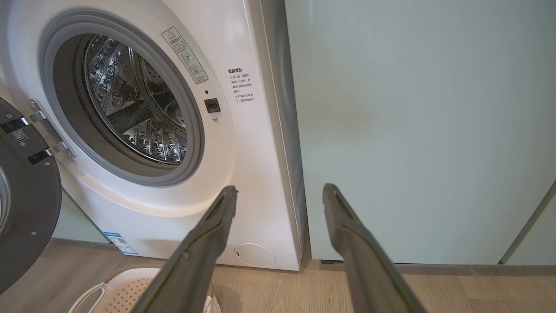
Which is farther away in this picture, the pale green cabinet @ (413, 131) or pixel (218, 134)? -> Pixel (218, 134) is the farther one.
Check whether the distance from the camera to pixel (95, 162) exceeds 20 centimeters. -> Yes.
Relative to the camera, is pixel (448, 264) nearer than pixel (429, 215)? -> No.
